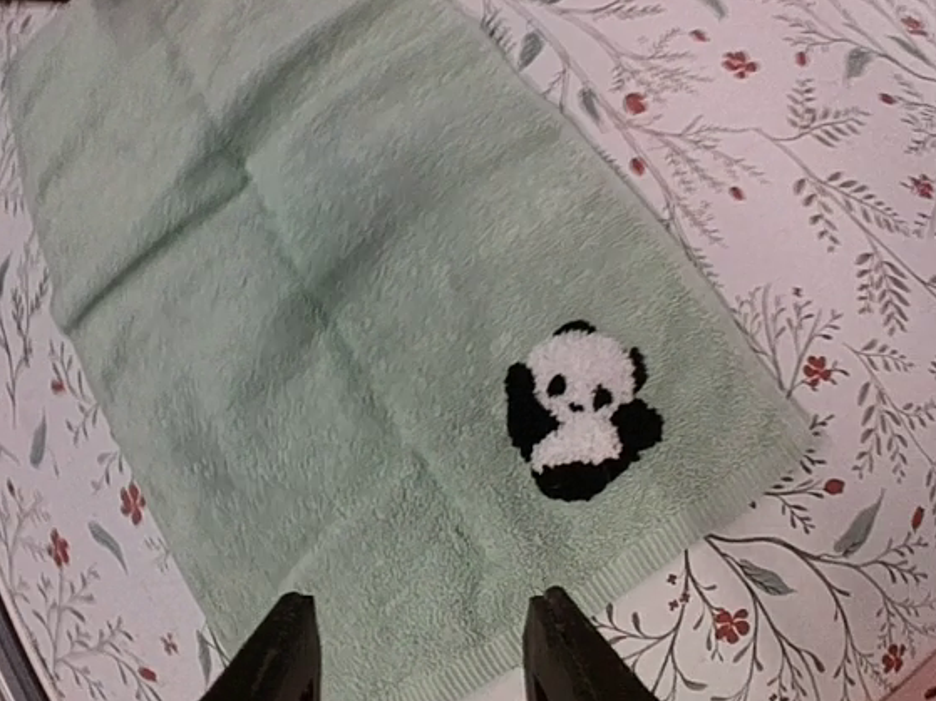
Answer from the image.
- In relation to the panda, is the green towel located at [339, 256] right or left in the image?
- Left.
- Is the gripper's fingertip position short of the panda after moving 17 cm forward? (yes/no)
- No.
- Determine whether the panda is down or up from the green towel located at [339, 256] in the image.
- Down.
